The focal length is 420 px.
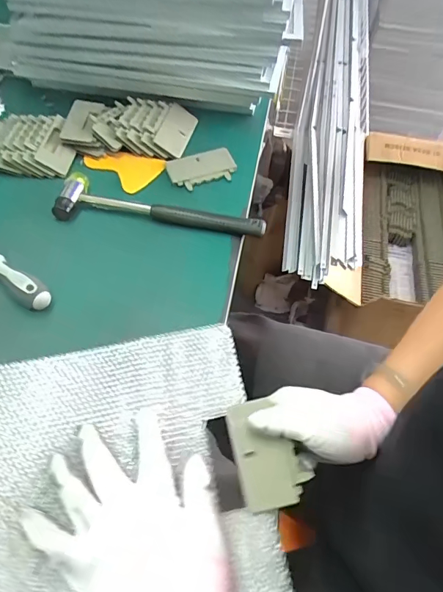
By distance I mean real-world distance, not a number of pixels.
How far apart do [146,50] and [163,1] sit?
6.5cm

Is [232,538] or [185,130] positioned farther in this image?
[185,130]

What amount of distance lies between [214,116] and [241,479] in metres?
0.50

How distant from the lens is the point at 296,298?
126.2 cm

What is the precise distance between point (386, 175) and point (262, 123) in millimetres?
647

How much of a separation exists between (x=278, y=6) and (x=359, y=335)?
0.57m

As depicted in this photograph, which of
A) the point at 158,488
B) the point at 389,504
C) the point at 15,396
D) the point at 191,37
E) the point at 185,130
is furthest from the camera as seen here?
the point at 185,130

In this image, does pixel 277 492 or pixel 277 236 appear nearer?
pixel 277 492

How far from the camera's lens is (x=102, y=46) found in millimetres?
514

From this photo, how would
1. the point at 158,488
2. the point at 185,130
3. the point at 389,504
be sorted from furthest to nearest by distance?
the point at 185,130 > the point at 158,488 > the point at 389,504

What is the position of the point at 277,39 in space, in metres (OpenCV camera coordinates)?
(0.067, -0.304, 0.504)

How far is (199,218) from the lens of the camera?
19.20 inches

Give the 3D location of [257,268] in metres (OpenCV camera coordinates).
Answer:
(0.104, -0.081, 1.245)

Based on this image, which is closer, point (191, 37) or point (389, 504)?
point (389, 504)

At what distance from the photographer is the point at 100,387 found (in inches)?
15.29

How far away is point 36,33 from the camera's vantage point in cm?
51.1

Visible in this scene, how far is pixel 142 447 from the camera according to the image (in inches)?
13.79

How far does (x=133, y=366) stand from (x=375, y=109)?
5.082 ft

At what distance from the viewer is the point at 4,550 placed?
0.32m

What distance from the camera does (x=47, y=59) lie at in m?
0.55

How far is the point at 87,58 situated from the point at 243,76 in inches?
7.74

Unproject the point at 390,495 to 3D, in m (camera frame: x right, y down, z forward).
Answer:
(0.119, 0.140, 0.297)

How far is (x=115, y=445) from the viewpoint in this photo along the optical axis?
36.0 cm
